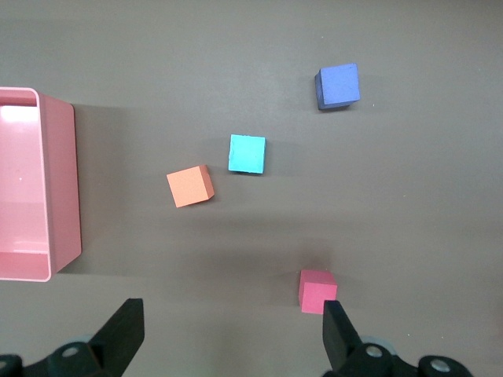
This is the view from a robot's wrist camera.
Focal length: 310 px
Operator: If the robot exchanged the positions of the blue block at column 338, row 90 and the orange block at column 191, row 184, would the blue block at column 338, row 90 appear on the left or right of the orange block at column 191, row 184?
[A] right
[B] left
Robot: B
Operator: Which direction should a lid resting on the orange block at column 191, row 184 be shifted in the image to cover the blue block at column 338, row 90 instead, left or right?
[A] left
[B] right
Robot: B
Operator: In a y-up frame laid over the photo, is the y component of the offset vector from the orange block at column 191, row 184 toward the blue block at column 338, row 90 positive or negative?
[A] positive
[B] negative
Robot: A
